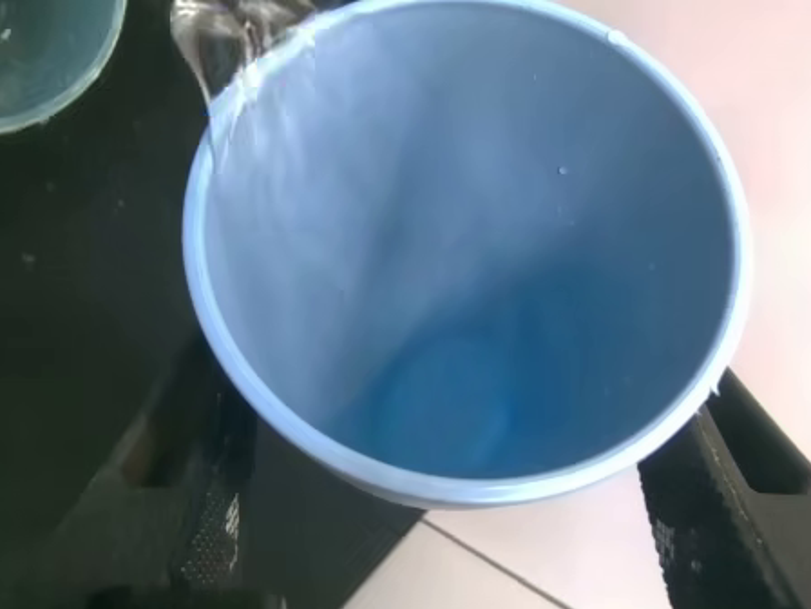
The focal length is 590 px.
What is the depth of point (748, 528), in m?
0.071
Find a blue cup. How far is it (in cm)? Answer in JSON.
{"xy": [475, 272], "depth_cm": 13.4}
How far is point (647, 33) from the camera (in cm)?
36.6
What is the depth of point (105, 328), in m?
0.247
